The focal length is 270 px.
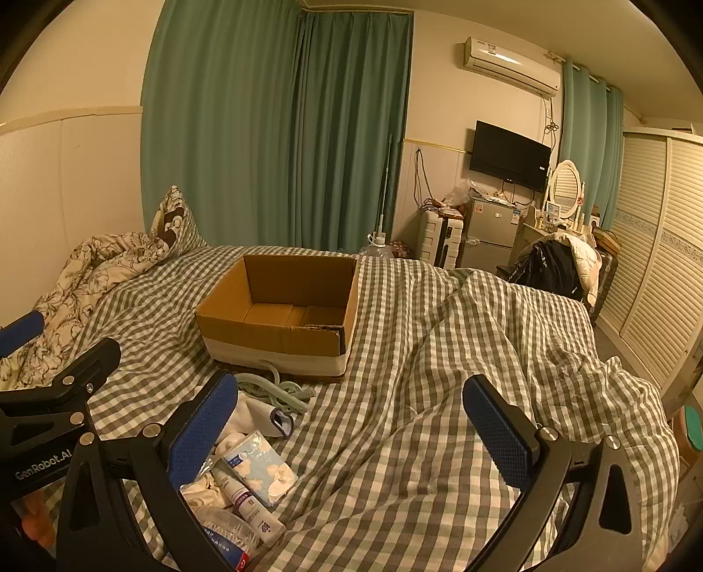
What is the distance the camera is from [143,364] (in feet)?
1.046

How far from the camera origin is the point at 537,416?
0.947 ft

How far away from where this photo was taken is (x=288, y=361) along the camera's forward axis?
356 millimetres

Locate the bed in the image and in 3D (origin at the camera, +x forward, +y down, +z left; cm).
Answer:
[418,396], at (33.3, 13.4, -8.8)

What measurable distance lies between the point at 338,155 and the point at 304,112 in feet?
1.674

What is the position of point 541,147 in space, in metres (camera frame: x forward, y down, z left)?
(1.640, -1.269, -1.640)

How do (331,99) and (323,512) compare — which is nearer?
(323,512)

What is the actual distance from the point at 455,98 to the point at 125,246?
239.0 centimetres

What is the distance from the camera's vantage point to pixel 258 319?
0.497 meters

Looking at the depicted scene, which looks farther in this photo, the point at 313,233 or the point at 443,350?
the point at 313,233

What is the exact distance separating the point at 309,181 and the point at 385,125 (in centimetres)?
82.0

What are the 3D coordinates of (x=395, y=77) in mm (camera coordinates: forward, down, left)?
(1722, -1834, -371)

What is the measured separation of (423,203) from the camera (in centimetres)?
210.7

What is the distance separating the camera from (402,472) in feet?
0.691

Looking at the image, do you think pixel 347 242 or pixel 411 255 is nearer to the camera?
pixel 411 255

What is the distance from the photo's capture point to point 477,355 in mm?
384

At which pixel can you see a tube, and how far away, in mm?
[253, 506], 190 mm

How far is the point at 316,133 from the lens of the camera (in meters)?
2.021

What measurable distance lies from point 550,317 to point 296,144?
2205mm
